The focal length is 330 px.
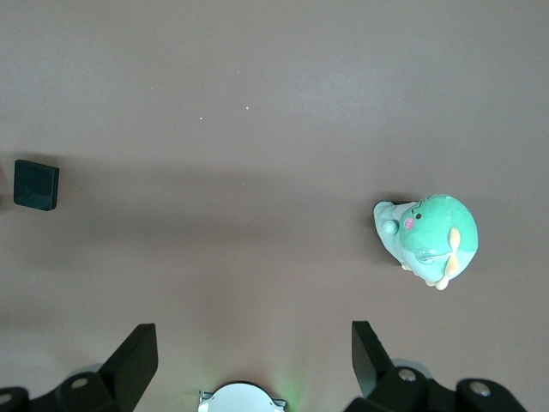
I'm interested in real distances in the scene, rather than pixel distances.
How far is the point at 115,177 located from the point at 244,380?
0.496 m

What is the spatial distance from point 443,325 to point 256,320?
37.4 centimetres

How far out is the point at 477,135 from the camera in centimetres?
57.2

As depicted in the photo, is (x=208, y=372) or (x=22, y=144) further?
(x=208, y=372)

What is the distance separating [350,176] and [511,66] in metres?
0.317

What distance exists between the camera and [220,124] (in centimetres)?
58.6

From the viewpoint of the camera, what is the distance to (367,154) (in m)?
0.588

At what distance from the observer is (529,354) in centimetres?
66.8

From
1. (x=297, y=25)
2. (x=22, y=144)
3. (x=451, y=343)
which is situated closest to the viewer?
(x=297, y=25)

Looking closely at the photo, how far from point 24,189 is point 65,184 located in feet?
0.232

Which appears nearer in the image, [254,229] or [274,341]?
[254,229]

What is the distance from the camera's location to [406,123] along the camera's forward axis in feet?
1.880

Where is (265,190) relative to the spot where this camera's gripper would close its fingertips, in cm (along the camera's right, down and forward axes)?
(-0.9, -9.1, 44.6)

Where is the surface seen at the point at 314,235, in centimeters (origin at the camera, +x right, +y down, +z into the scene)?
(7.1, 5.3, 62.7)

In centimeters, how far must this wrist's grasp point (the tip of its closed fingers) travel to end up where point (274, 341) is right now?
56.3

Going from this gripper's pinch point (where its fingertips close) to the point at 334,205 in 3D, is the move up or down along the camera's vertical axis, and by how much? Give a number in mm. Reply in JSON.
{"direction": "up", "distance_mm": 63}

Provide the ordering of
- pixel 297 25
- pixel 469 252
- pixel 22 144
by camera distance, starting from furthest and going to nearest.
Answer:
pixel 22 144
pixel 297 25
pixel 469 252

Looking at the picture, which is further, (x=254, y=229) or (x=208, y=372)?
(x=208, y=372)

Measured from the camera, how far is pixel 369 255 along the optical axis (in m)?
0.632

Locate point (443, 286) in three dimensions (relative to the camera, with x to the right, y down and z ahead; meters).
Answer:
(0.232, 0.110, 0.460)

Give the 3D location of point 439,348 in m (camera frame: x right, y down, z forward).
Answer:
(0.334, 0.290, 0.674)

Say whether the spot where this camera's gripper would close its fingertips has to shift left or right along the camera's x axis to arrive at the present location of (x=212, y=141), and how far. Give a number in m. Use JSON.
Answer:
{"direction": "left", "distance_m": 0.104}

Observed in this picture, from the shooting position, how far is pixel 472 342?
0.668 m

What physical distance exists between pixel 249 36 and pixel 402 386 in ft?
1.870

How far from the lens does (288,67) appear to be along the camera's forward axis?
0.559m

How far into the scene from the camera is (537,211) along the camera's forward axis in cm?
59.9

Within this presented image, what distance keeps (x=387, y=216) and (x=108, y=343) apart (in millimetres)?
626
